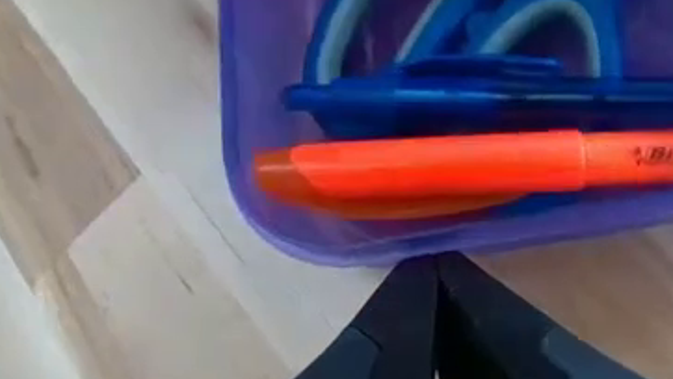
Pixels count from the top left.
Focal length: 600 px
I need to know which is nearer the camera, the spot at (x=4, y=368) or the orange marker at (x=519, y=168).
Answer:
orange marker at (x=519, y=168)
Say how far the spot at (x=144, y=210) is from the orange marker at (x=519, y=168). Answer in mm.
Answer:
104
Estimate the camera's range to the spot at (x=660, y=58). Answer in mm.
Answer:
127
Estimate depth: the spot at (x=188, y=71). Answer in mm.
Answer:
173
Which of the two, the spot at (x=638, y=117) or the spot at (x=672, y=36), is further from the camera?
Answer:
spot at (x=672, y=36)
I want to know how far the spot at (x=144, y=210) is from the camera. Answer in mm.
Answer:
166
